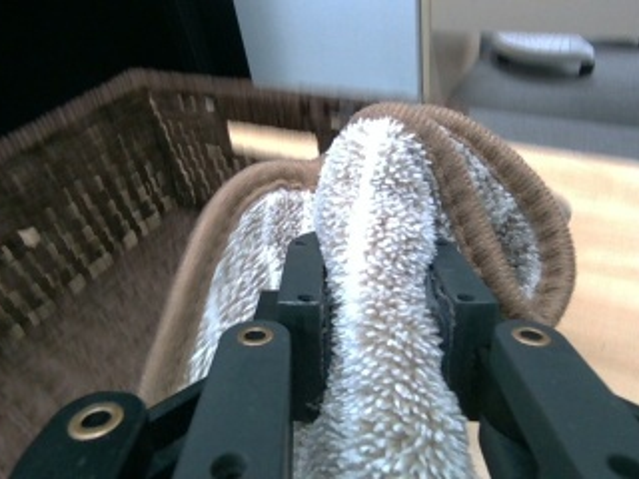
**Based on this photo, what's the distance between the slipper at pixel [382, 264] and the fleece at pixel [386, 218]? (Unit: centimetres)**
1.1 centimetres

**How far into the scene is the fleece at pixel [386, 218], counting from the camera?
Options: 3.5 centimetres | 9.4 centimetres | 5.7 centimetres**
9.4 centimetres

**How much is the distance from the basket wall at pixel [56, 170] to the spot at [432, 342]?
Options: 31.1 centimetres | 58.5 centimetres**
31.1 centimetres

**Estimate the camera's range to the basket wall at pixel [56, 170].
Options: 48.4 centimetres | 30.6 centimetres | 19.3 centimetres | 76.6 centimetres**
30.6 centimetres

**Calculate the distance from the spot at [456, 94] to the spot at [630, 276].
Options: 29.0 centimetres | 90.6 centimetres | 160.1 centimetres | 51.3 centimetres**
160.1 centimetres

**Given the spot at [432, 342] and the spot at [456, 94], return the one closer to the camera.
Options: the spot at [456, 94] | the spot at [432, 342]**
the spot at [432, 342]

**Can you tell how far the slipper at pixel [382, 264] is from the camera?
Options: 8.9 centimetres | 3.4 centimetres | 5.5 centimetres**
8.9 centimetres

